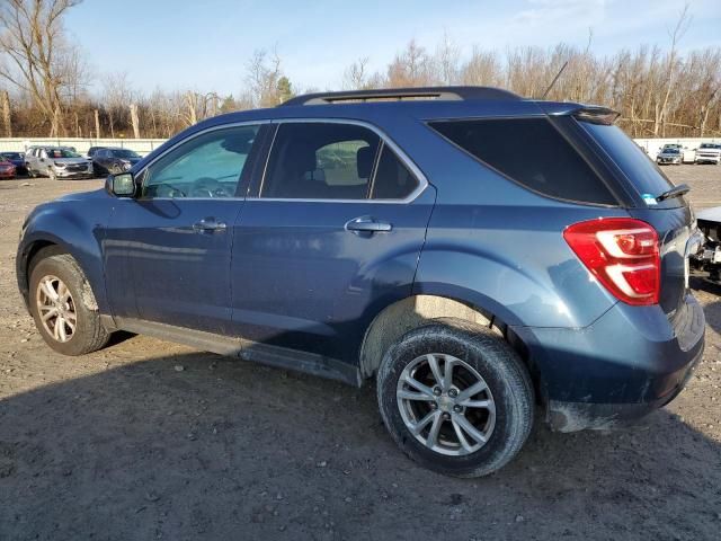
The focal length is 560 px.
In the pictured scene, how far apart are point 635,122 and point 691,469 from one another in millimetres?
63736

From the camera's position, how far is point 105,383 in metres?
3.85

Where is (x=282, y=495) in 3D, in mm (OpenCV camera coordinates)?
(-373, 1070, 2668)

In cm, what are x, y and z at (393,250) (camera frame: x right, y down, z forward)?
(16, -10, 278)

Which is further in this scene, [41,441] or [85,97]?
[85,97]

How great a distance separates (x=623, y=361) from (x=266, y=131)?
2324 millimetres

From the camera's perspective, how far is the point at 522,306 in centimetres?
250

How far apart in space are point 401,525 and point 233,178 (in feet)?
7.25

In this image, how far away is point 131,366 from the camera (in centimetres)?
415

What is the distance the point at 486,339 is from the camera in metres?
2.64

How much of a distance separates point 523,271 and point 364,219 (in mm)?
844

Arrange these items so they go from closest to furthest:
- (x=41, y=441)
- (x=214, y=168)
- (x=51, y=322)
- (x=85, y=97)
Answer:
(x=41, y=441)
(x=214, y=168)
(x=51, y=322)
(x=85, y=97)

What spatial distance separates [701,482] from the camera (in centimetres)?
274

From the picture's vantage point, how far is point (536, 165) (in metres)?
2.60

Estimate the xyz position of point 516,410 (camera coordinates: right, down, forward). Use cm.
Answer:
(71, 64, 257)

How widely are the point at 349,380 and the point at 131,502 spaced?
4.00 ft

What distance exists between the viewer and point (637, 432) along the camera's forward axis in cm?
325

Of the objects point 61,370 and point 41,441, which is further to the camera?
point 61,370

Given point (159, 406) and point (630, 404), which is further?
point (159, 406)

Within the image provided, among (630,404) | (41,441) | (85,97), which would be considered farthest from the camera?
(85,97)

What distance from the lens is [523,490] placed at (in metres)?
2.72

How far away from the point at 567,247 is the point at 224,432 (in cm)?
212

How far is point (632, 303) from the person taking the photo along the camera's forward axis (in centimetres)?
240
